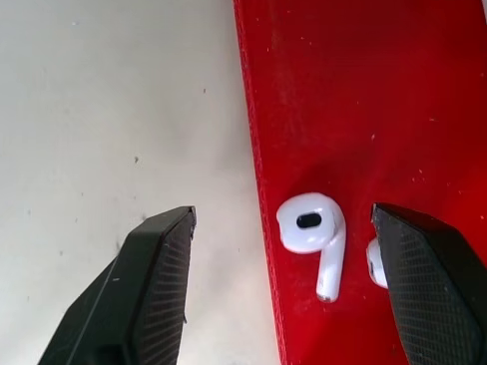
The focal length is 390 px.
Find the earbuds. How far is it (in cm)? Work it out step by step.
Position in the image: (309, 225)
Opposite edges: (293, 253), (345, 241)
Apparent size = √((345 - 293)² + (253 - 241)²) = 53 px
Actual size ≈ 1.6 cm
Depth = focal length · actual size / apparent size = 390 · 1.6 / 53 = 11.8 cm
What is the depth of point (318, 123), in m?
0.118
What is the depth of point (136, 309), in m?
0.062
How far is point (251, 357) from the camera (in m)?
0.136
